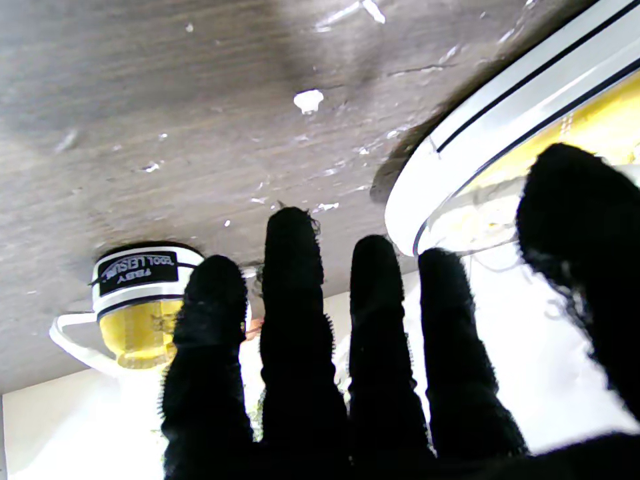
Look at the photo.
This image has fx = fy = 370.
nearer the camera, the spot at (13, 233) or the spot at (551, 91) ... The spot at (551, 91).
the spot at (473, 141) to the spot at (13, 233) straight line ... 21.0 centimeters.
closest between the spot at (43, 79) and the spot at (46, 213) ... The spot at (43, 79).
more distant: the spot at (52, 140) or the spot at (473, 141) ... The spot at (473, 141).
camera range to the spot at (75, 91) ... 11.3 centimeters.
